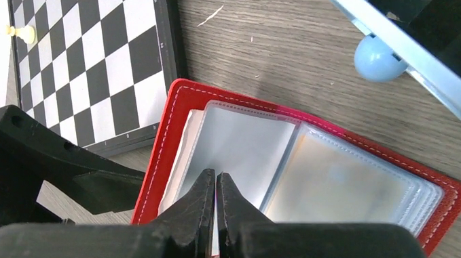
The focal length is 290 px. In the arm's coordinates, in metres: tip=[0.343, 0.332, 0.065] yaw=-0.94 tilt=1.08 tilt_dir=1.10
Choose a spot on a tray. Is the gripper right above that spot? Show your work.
Tray: pixel (407, 41)
Spot straight below the gripper: (263, 171)
Offset right in the image ≈ 0.087 m
Offset up in the image ≈ 0.040 m
Image right, in the arm's axes = (cos(yaw), sin(yaw)) = (cos(-0.94), sin(-0.94)) = (0.590, -0.808)
Image up, in the arm's axes = (-sin(yaw), cos(yaw)) = (0.808, 0.590)
Move = offset right * image right + offset up * image up = 0.087 * (0.590, -0.808) + 0.040 * (0.808, 0.590) = (0.084, -0.047) m
Target = tip + move = (0.343, 0.332) + (0.084, -0.047) = (0.427, 0.285) m
Distance to move = sqrt(0.084^2 + (-0.047)^2) = 0.096 m
Lined up (within 0.02 m)? 0.096 >= 0.02, so no
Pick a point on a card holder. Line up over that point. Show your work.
Card holder: pixel (170, 136)
Spot straight below the gripper: (263, 171)
Offset right in the image ≈ -0.008 m
Offset up in the image ≈ 0.019 m
Image right, in the arm's axes = (cos(yaw), sin(yaw)) = (cos(-0.94), sin(-0.94)) = (0.590, -0.808)
Image up, in the arm's axes = (-sin(yaw), cos(yaw)) = (0.808, 0.590)
Move = offset right * image right + offset up * image up = -0.008 * (0.590, -0.808) + 0.019 * (0.808, 0.590) = (0.011, 0.018) m
Target = tip + move = (0.343, 0.332) + (0.011, 0.018) = (0.354, 0.350) m
Distance to move = sqrt(0.011^2 + 0.018^2) = 0.021 m
Lined up before the move (within 0.02 m)? 0.021 >= 0.02, so no
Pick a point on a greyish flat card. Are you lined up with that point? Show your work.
Greyish flat card: pixel (339, 184)
Spot straight below the gripper: (263, 171)
Offset right in the image ≈ 0.050 m
Offset up in the image ≈ -0.003 m
Image right, in the arm's axes = (cos(yaw), sin(yaw)) = (cos(-0.94), sin(-0.94)) = (0.590, -0.808)
Image up, in the arm's axes = (-sin(yaw), cos(yaw)) = (0.808, 0.590)
Move = offset right * image right + offset up * image up = 0.050 * (0.590, -0.808) + (-0.003) * (0.808, 0.590) = (0.027, -0.042) m
Target = tip + move = (0.343, 0.332) + (0.027, -0.042) = (0.370, 0.290) m
Distance to move = sqrt(0.027^2 + (-0.042)^2) = 0.050 m
Lined up (within 0.02 m)? 0.050 >= 0.02, so no
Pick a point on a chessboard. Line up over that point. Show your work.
Chessboard: pixel (87, 55)
Spot straight below the gripper: (263, 171)
Offset right in the image ≈ -0.176 m
Offset up in the image ≈ 0.101 m
Image right, in the arm's axes = (cos(yaw), sin(yaw)) = (cos(-0.94), sin(-0.94)) = (0.590, -0.808)
Image up, in the arm's axes = (-sin(yaw), cos(yaw)) = (0.808, 0.590)
Move = offset right * image right + offset up * image up = -0.176 * (0.590, -0.808) + 0.101 * (0.808, 0.590) = (-0.022, 0.202) m
Target = tip + move = (0.343, 0.332) + (-0.022, 0.202) = (0.321, 0.534) m
Distance to move = sqrt((-0.022)^2 + 0.202^2) = 0.203 m
Lined up before the move (within 0.02 m)? 0.203 >= 0.02, so no
